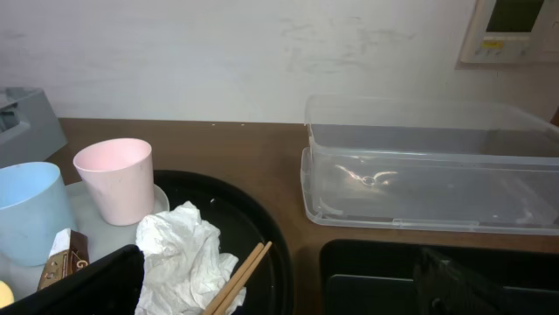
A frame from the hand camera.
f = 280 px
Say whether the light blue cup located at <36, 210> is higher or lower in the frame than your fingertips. Higher.
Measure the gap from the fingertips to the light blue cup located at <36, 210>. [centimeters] 26.6
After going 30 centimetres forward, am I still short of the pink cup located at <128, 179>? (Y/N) N.
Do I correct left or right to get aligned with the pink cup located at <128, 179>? left
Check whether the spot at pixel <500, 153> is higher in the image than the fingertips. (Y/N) Y.
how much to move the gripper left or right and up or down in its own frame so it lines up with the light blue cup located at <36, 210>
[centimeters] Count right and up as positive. -21.6, -7.7
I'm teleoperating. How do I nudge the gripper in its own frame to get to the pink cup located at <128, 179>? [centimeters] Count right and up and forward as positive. -15.7, -7.5, 18.7
